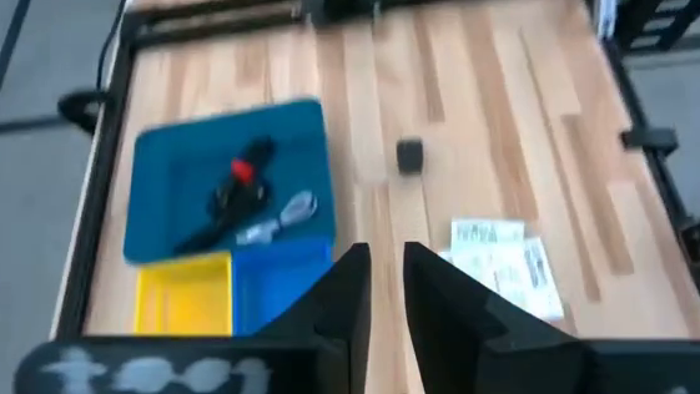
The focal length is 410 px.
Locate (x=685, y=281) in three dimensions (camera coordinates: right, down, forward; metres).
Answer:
(0.365, 0.092, 0.432)

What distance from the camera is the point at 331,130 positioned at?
1.886 feet

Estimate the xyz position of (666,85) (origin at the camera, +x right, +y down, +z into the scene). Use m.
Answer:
(1.107, -0.390, 1.380)

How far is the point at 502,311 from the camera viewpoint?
6.8 cm

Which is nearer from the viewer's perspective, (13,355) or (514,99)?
(514,99)

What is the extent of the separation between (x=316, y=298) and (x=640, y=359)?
50mm

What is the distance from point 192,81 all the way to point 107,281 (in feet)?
1.063

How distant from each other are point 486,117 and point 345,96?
7.97 inches

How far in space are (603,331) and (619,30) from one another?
0.543 metres

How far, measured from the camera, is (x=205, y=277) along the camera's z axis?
1.657 ft

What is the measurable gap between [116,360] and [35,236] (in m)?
1.989

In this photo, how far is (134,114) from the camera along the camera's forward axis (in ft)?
2.088

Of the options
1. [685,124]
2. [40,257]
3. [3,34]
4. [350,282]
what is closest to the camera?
[350,282]

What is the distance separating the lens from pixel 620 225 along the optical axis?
18.28 inches

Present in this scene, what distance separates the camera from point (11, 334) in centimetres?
144.8

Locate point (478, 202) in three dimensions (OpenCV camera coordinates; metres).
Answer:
(0.160, 0.007, 0.501)

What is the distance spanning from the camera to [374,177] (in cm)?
53.7

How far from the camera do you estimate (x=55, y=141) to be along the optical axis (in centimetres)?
177.9

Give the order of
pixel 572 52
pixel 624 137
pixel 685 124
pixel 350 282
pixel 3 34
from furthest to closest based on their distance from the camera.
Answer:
pixel 3 34, pixel 685 124, pixel 572 52, pixel 624 137, pixel 350 282

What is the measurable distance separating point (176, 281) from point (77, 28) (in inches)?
86.05

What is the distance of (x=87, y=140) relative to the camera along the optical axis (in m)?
1.752

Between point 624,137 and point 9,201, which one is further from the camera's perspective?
point 9,201

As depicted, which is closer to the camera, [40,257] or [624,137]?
[624,137]
